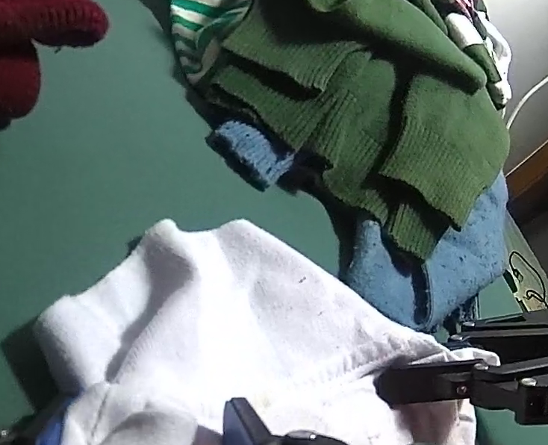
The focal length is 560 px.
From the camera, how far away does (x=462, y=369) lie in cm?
24.8

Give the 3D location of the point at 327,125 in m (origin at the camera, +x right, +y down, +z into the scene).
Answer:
(0.034, -0.059, 0.338)

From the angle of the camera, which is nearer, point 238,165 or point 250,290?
point 250,290

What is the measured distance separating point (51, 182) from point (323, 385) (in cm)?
14.1

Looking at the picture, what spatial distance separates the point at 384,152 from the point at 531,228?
8.308 ft

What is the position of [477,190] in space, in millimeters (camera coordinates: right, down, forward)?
(138, -24, 360)

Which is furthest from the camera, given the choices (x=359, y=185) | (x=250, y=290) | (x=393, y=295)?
(x=359, y=185)

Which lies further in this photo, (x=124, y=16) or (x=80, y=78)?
(x=124, y=16)

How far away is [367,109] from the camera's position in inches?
14.20

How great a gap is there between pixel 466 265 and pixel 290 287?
0.544 feet

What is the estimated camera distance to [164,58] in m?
0.350

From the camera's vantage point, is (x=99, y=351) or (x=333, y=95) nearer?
(x=99, y=351)

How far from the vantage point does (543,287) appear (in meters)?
1.207

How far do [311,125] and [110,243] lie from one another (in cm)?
16.0

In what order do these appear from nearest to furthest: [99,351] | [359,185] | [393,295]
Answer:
[99,351], [393,295], [359,185]

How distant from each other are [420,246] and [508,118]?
915 mm

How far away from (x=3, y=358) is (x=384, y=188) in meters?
0.263

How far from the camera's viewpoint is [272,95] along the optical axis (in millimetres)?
334

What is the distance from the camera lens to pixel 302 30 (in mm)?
347

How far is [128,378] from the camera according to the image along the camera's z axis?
15.4 centimetres

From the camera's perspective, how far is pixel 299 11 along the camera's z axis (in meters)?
0.346

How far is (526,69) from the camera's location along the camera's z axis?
0.960 metres

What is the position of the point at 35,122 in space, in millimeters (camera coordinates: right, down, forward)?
(-105, -47, 231)
